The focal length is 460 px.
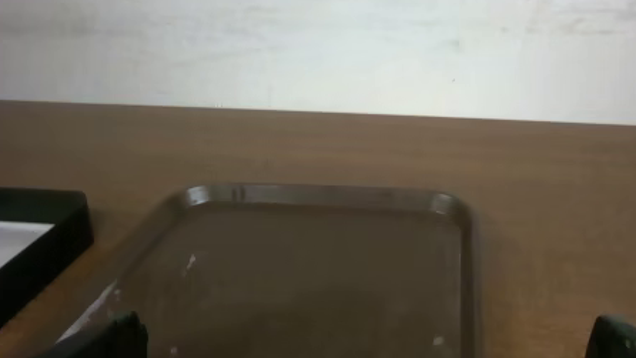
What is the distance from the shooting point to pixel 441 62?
1.924 ft

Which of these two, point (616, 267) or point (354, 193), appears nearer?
point (616, 267)

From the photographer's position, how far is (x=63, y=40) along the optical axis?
0.774 meters

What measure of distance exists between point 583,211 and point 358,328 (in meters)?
0.244

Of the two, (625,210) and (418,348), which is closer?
(418,348)

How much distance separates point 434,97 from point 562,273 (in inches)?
12.95

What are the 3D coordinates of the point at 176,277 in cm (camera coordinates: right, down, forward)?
(-11.3, 8.0, 39.0)

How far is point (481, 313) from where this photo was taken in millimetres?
307

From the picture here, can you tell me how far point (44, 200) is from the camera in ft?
1.512

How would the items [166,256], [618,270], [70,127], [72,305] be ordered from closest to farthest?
1. [618,270]
2. [72,305]
3. [166,256]
4. [70,127]

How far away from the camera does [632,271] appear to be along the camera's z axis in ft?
1.092

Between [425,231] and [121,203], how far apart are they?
1.049ft

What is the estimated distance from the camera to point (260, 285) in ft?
1.210

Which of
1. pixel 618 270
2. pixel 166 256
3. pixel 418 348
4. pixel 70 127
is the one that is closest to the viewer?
pixel 418 348

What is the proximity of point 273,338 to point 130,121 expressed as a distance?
515 mm

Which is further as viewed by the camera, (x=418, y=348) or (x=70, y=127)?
(x=70, y=127)

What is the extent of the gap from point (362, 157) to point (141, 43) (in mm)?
410

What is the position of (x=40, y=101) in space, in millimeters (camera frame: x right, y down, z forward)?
(-485, -137, 860)

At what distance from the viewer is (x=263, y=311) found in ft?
1.133

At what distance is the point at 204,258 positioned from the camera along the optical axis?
40.9 centimetres

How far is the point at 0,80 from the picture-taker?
34.04 inches

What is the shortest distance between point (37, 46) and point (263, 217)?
58.8cm

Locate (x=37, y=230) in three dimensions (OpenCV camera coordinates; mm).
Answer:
(-268, 49, 474)
